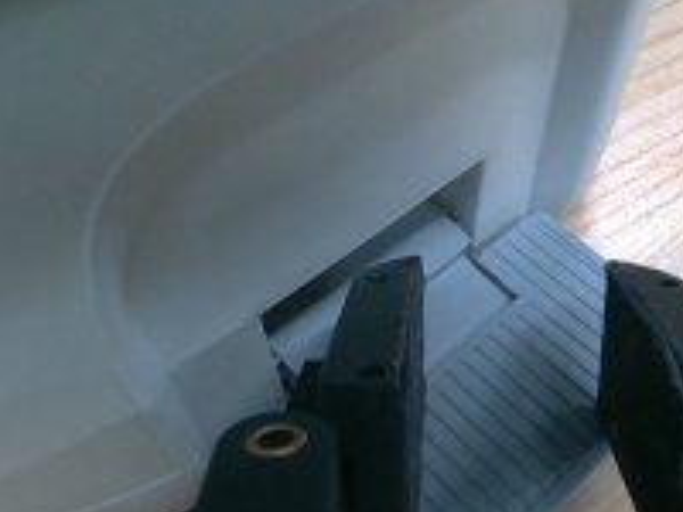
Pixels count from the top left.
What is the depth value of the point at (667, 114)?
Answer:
157 millimetres.
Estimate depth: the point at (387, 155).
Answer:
76 millimetres.
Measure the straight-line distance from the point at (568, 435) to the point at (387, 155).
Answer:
46 millimetres.
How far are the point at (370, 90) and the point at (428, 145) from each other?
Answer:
16 millimetres.
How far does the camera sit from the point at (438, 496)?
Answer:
92 millimetres.
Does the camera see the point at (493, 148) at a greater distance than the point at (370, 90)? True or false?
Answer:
True.
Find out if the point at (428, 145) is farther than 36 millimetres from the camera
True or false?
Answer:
True.
